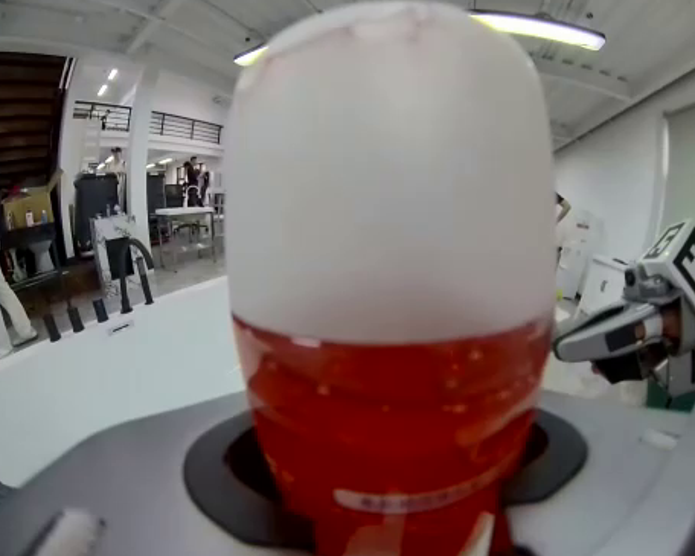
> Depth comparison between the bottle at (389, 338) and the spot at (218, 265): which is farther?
Probably the spot at (218, 265).
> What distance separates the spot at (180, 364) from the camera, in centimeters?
I'd estimate 88.1 centimeters.
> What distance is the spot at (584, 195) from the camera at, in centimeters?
I'd estimate 228.7 centimeters.
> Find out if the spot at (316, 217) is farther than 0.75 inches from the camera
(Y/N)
Y
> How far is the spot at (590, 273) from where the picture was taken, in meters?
I'd say 1.632 meters.
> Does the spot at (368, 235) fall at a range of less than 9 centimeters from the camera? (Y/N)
Y
